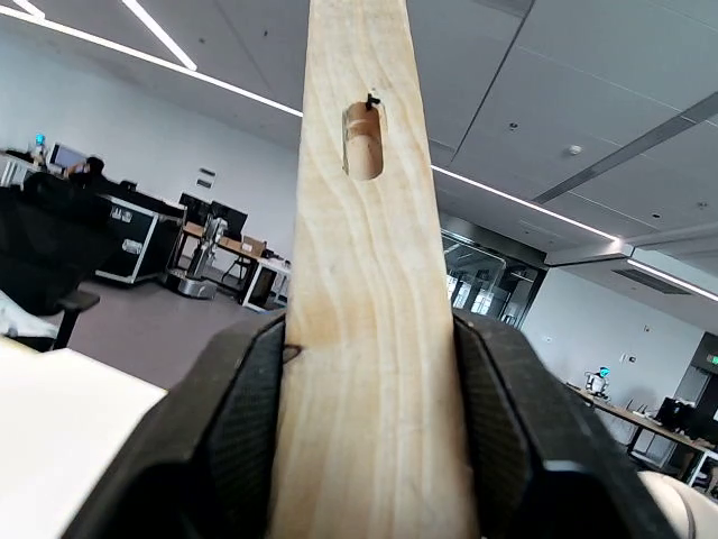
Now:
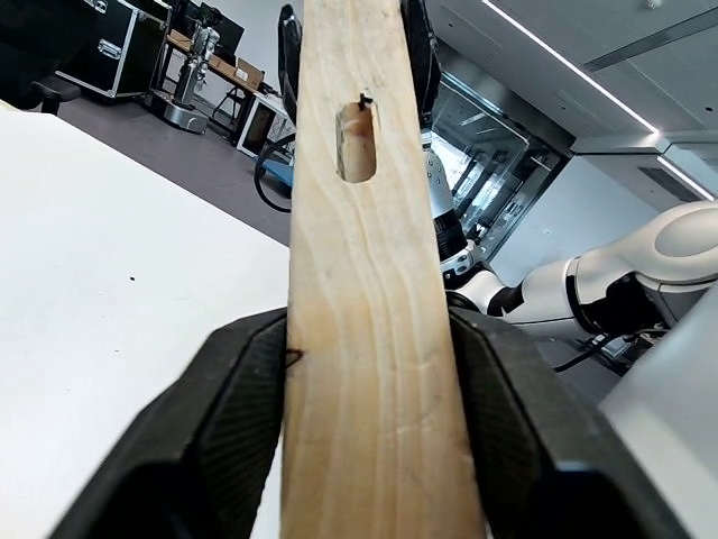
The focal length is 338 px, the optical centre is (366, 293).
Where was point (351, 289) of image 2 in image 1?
moved
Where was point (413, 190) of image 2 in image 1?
moved
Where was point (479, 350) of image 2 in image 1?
on the gripper
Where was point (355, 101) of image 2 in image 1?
moved
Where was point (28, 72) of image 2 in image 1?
[55, 287]
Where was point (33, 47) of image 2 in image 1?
[61, 266]
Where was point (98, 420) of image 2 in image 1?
out of view
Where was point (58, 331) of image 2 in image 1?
out of view
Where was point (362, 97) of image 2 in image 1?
moved
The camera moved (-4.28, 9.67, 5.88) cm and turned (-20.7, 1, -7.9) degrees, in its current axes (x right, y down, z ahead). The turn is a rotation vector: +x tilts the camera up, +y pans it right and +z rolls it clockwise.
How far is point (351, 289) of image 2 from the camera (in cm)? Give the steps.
In image 1: it moved, so can't triangulate
Depth ≈ 8.3 cm
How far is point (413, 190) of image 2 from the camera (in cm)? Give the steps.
In image 1: it moved, so can't triangulate
Depth ≈ 9.5 cm
